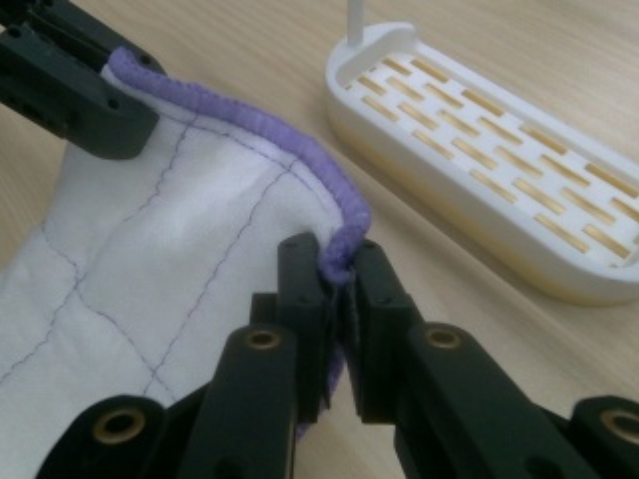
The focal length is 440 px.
I need the actual distance from the point at 18,144 to the point at 532,338, not the on-screen one.
265 mm
I need the actual distance from the point at 456,412 to the point at 238,28, not the on-screen one.
264 mm
I need the actual distance from the point at 124,196 to the point at 38,90, not the on-screen one.
39 mm
The point at 350,430 is how far from the camera?
156 mm
Judging by depth only, is the point at 18,144 nearer to the viewer than the point at 38,90?
nope
depth from camera for the point at 532,338
170 mm
